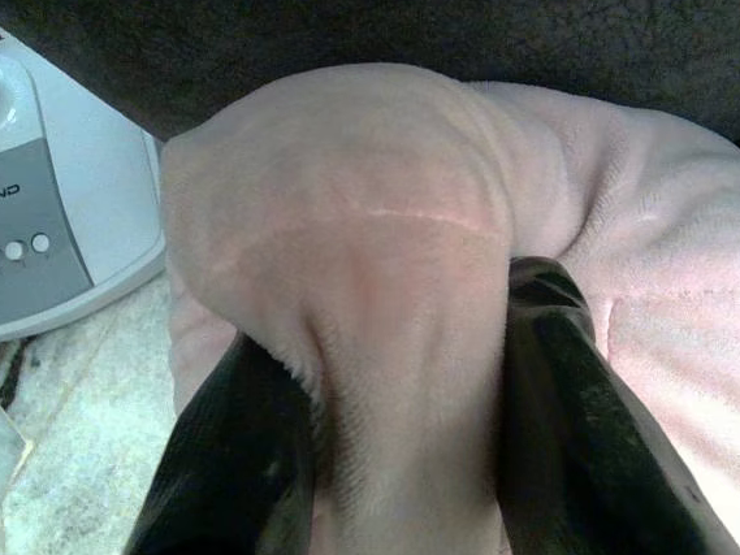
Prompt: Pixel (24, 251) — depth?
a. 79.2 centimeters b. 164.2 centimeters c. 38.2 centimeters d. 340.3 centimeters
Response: c.

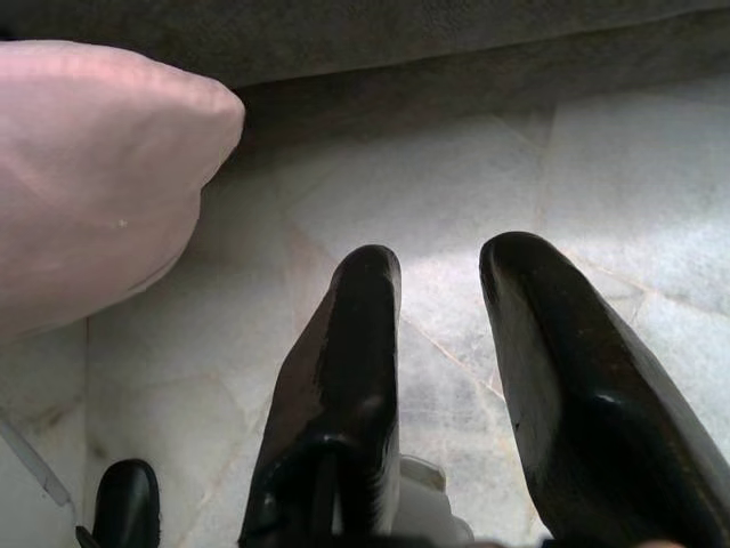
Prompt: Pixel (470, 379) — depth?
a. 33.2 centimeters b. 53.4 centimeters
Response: b.

